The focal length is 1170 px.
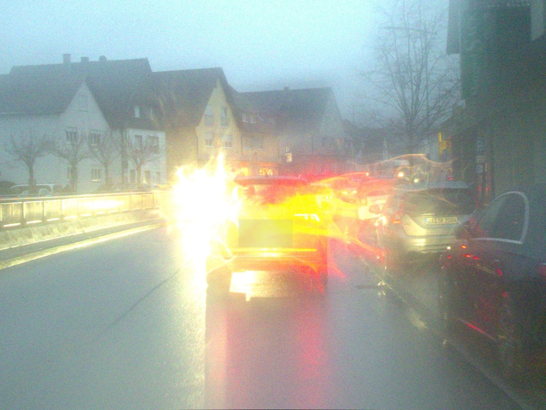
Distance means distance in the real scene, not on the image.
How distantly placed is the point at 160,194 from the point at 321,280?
28.4 metres

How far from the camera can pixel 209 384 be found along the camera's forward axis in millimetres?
8877

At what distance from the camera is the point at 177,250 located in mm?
16271

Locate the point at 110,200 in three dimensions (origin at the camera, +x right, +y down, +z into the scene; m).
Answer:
(-4.95, -0.14, 35.58)

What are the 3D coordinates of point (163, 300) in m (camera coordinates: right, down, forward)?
(-1.44, 1.26, 15.45)

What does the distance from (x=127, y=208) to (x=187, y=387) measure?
97.4 feet

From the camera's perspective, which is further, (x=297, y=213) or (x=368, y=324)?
(x=297, y=213)

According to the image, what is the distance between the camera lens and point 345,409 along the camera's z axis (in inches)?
315

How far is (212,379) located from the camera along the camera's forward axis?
912 centimetres

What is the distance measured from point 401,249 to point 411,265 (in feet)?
2.00

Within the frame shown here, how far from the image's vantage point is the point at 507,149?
1289 inches

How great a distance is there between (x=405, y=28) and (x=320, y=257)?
9670mm

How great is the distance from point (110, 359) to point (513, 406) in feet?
12.0

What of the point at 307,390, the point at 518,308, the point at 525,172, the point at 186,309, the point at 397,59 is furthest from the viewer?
the point at 525,172

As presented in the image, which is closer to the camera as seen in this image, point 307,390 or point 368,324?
point 307,390

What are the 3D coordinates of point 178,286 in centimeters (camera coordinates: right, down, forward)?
(-134, 115, 1667)

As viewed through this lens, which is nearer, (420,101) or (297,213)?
(297,213)

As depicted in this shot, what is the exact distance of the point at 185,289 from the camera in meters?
16.6

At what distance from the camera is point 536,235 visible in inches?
336

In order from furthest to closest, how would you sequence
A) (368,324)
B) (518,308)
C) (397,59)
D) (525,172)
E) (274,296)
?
(525,172), (397,59), (274,296), (368,324), (518,308)

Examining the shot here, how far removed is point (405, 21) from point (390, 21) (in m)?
0.35

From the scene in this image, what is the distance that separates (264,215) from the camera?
53.6ft

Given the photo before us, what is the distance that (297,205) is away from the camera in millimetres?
16273
